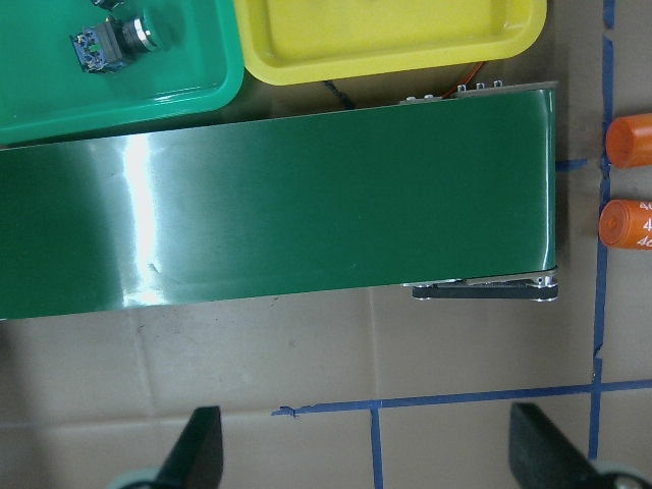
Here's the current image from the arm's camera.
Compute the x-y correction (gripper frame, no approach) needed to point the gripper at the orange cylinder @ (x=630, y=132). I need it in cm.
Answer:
Right by 25.4 cm, up by 13.3 cm.
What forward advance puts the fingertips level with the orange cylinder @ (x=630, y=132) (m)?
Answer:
0.266 m.
